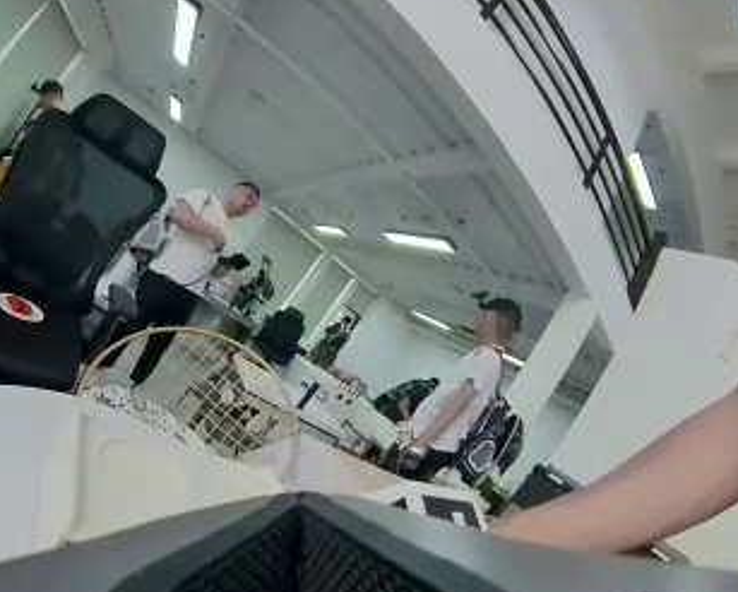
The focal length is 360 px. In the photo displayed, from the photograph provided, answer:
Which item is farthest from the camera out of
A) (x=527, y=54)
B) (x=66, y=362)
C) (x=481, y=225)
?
(x=481, y=225)

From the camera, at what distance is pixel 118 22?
3.212 m

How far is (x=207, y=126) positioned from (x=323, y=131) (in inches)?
93.12

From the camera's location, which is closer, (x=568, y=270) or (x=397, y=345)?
(x=568, y=270)

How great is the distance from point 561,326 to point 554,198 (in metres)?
1.103

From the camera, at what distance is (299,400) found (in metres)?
1.930

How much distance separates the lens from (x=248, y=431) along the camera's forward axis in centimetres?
187.1

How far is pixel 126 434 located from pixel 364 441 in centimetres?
271.2

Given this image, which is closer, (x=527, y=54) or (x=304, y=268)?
(x=527, y=54)

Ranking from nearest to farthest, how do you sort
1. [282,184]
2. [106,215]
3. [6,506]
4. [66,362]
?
[6,506] → [66,362] → [106,215] → [282,184]

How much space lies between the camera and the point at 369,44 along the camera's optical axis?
2.174 meters

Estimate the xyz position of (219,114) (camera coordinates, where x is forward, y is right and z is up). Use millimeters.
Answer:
(4516, -1991, 2585)

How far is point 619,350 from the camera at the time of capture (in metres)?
3.242

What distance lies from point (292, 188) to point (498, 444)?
173.89 inches

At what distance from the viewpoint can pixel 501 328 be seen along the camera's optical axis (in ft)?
5.885

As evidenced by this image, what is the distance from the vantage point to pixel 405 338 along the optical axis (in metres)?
5.613

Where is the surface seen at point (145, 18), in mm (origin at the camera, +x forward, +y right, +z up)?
(2934, -2258, 3094)

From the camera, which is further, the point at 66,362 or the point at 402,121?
the point at 402,121

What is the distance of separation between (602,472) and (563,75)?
3162 millimetres

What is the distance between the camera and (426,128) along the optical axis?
2.715m

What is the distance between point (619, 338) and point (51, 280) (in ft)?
13.725

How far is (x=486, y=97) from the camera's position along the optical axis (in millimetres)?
1867

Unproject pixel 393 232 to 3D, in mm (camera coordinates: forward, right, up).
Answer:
(4311, 291, 752)
